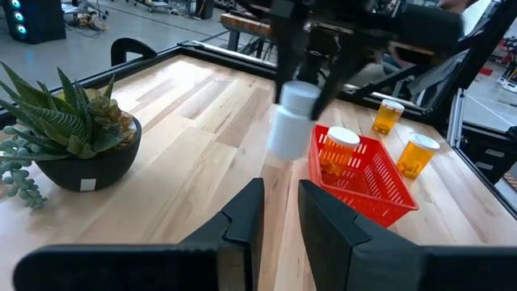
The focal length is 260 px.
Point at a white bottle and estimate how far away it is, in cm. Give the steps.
Position in the image: (293, 124)
Opposite edges: (284, 158), (305, 82)
Span in pixels = sqrt((305 - 284)^2 + (158 - 82)^2) = 79 px
True span: about 7.5 cm
Distance from the camera = focal length * true span / span in pixels = 260 * 7.5 / 79 = 24.7 cm
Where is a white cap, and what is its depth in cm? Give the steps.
Position in the image: (343, 137)
Opposite edges: (327, 131), (359, 142)
Span in pixels = sqrt((359 - 327)^2 + (142 - 131)^2) = 34 px
True span: about 4.4 cm
Distance from the camera = focal length * true span / span in pixels = 260 * 4.4 / 34 = 33.6 cm
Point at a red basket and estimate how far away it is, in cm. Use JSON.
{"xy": [370, 181], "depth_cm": 38.3}
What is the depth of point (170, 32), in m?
3.865
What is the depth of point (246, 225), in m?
0.067
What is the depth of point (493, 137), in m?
0.695
